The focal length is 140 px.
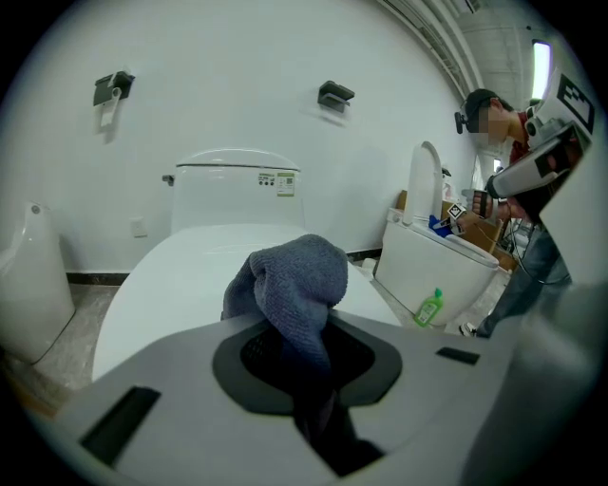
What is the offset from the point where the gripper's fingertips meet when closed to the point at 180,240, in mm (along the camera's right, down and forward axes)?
(-244, -54, 115)

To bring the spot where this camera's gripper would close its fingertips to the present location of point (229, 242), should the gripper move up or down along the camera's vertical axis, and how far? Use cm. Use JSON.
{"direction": "up", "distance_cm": 5.0}

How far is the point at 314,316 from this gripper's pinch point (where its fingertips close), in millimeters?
40

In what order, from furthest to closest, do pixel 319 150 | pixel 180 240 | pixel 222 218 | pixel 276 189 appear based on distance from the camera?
pixel 319 150, pixel 276 189, pixel 222 218, pixel 180 240

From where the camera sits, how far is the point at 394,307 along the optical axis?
0.721m

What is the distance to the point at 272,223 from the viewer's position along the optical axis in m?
0.422

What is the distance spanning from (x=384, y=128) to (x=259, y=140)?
858 millimetres

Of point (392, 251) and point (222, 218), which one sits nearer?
point (222, 218)

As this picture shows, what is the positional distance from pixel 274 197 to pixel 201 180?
0.680 feet

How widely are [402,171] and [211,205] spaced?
4.425 feet

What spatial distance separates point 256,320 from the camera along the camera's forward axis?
0.240 ft

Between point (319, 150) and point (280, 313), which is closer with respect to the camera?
point (280, 313)

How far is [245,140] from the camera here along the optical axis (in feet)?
1.780

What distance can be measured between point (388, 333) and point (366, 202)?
3.446 feet

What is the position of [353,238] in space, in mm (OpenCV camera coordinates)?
(381, -17, 1070)

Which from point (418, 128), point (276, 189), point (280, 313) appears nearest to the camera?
point (280, 313)

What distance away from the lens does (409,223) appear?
0.674m

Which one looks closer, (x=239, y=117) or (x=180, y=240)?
(x=180, y=240)

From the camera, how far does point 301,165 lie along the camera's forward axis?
0.698m

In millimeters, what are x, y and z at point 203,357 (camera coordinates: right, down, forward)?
(-41, 48, 41)

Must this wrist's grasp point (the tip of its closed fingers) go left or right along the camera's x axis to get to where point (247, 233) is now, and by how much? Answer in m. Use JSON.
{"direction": "left", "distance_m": 0.130}

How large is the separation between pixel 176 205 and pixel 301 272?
414 millimetres

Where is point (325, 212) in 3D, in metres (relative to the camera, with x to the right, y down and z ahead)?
(0.130, -0.179, 0.871)

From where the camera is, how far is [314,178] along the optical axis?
29.78 inches

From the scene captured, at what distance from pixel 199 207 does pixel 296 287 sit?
0.390 metres

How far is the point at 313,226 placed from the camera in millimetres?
881

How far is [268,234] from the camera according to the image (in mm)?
308
